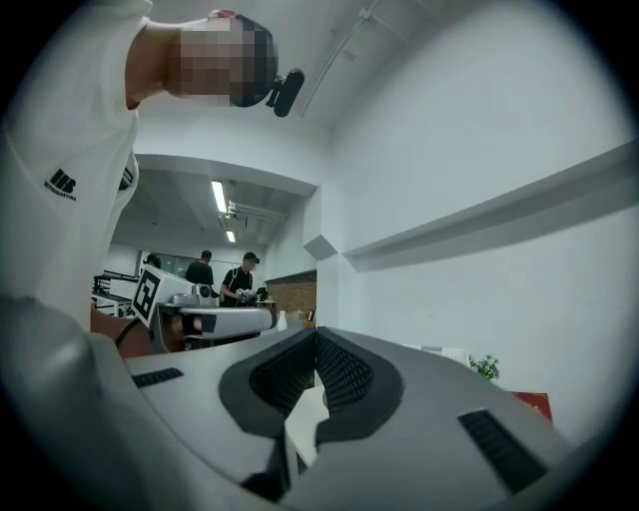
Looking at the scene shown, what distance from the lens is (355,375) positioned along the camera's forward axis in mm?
68

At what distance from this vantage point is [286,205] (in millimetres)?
3297

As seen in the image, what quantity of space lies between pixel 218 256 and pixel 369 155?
17.435 ft

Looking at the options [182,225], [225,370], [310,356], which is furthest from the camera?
[182,225]

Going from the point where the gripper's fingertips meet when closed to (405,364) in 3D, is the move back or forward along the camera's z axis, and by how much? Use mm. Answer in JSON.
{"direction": "back", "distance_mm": 48}

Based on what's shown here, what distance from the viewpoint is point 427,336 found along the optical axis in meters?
0.631

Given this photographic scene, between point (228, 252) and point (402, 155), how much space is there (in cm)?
547.8

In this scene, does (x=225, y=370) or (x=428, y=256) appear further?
(x=428, y=256)

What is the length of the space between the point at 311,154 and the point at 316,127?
0.599 m

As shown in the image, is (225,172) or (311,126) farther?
(311,126)

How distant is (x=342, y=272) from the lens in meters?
1.212

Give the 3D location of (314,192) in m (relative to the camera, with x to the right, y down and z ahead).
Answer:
(-0.043, -0.615, 1.535)

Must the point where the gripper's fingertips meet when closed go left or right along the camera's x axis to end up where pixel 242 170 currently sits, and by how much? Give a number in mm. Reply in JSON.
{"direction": "left", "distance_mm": 705}

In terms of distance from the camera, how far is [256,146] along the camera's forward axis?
1265 mm

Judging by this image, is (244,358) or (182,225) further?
(182,225)

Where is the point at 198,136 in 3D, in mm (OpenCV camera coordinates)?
(-1157, -1100, 1003)

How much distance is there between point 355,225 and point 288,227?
90.12 inches

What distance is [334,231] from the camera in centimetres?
127.7

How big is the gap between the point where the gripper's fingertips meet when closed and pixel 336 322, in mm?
1140

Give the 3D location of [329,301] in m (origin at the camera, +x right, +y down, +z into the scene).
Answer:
(0.102, 0.445, 1.241)

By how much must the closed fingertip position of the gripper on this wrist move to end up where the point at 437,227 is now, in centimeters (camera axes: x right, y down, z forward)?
(60.1, -16.6, 51.9)

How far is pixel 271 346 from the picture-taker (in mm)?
74

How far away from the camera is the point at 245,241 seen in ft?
16.889

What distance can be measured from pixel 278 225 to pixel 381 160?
3536 mm

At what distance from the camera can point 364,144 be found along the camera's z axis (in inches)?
43.89

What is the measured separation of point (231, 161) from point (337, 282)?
4.682 feet

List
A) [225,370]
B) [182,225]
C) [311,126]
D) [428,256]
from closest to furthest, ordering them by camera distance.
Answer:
[225,370], [428,256], [311,126], [182,225]
